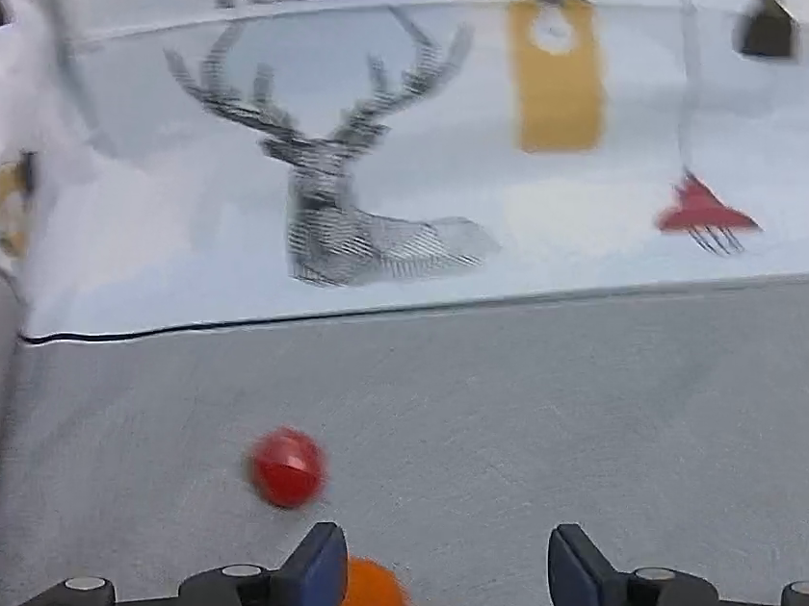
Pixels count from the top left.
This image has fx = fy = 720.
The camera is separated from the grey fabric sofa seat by 35.4 cm.
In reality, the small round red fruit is 3.3 cm wide.
